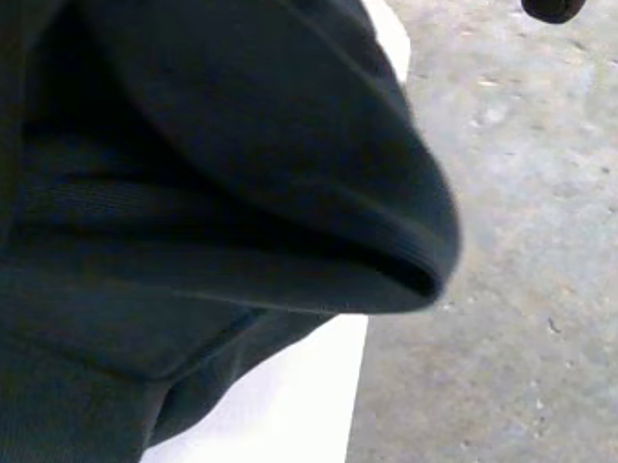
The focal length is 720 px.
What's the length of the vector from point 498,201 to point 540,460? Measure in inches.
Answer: 12.8
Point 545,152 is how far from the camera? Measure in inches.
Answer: 24.5
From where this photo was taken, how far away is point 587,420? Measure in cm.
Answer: 77.1
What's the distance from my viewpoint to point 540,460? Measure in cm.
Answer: 81.4
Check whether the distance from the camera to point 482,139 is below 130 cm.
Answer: yes
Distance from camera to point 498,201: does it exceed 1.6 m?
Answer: no
